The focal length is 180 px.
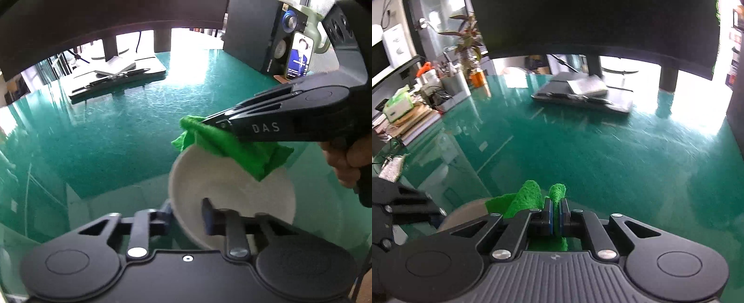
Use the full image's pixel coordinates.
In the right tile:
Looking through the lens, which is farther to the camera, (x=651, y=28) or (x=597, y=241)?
(x=651, y=28)

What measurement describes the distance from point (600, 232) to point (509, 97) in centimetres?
46.0

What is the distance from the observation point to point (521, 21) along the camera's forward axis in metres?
0.32

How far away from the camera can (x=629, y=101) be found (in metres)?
0.35

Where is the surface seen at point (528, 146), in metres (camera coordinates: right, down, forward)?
(-0.051, -0.009, 0.310)

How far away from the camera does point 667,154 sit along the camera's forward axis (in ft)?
0.85

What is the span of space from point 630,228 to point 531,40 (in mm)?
404

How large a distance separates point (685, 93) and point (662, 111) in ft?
0.59

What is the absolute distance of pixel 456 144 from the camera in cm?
34.5

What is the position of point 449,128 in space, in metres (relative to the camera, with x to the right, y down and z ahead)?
(-0.276, -0.062, 0.399)

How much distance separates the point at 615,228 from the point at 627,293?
4.3 cm

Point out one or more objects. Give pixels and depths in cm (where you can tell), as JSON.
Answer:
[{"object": "green cloth", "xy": [529, 196], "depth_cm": 13.6}, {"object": "bowl", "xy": [466, 210]}]

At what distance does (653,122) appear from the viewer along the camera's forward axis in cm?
32.5

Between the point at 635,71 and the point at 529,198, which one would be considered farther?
the point at 635,71

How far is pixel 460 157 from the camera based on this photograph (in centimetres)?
31.0

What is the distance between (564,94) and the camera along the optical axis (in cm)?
38.4

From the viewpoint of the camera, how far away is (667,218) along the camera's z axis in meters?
0.18

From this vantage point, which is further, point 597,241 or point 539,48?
point 539,48
